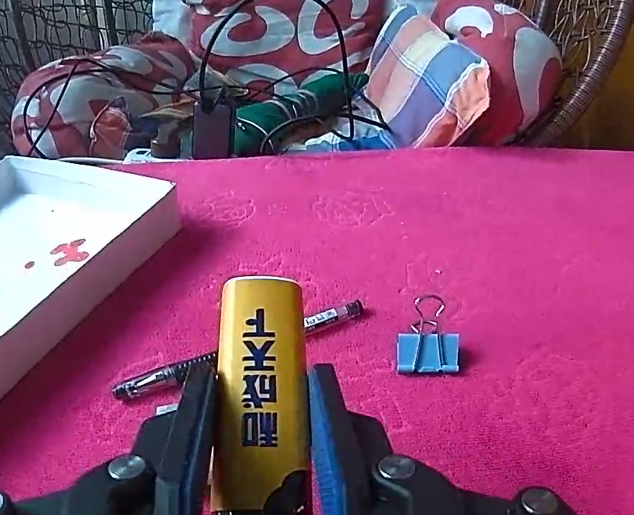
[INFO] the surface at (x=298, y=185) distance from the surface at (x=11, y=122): 412 millimetres
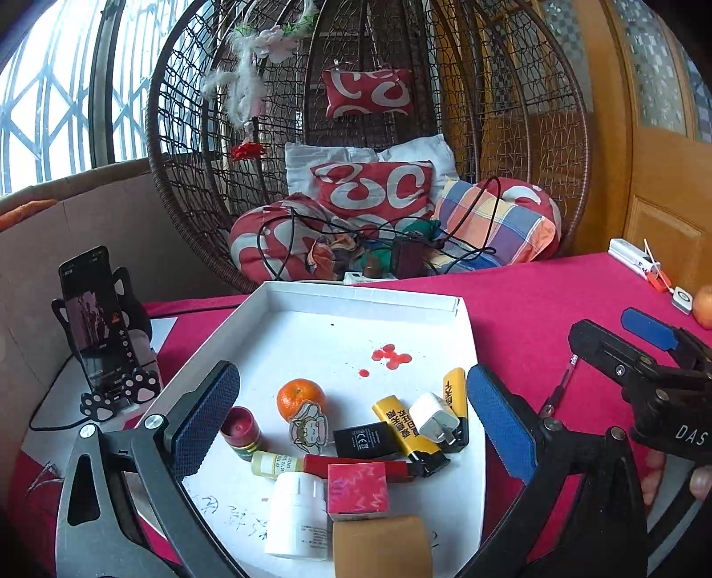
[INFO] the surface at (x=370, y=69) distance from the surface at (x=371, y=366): 962 millimetres
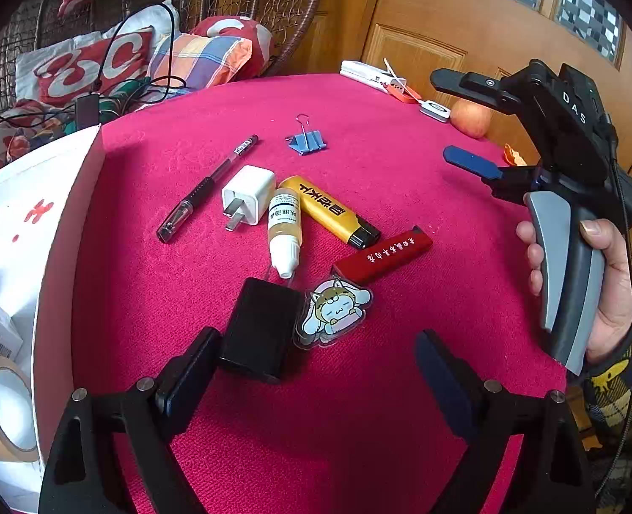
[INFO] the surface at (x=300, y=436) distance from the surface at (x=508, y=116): 616 millimetres
